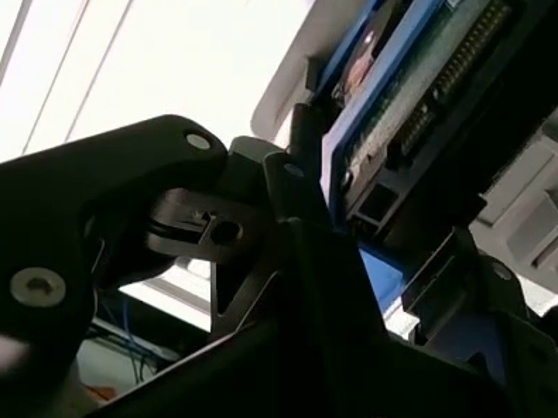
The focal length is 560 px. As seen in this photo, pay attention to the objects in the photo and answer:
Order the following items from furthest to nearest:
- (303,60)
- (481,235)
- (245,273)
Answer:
1. (481,235)
2. (303,60)
3. (245,273)

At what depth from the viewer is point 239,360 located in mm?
76

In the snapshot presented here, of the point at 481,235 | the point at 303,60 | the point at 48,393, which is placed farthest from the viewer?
the point at 481,235

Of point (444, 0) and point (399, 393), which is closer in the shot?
point (399, 393)

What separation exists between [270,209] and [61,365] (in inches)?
1.88

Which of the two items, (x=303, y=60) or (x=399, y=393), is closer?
(x=399, y=393)

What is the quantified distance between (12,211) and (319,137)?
0.079 meters

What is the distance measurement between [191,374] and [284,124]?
199 mm

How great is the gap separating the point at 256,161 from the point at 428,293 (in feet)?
0.159

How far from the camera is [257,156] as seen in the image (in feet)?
0.407

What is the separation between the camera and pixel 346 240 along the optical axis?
3.78 inches

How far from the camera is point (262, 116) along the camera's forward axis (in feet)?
0.877

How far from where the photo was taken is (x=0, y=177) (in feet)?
0.272

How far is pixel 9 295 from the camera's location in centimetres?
6.8

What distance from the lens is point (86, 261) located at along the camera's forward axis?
0.076 meters

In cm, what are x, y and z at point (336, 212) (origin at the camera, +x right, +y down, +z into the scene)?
(1.3, 0.1, 12.6)

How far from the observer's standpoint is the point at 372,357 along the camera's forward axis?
74 mm

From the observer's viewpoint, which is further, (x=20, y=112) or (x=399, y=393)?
(x=20, y=112)

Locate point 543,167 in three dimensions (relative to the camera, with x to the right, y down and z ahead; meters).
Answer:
(0.126, -0.020, 0.257)

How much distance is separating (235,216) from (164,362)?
1.176 m

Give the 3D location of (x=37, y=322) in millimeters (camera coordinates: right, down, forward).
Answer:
(-28, 13, 66)

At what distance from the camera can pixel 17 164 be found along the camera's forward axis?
87 mm

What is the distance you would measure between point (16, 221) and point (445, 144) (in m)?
0.076
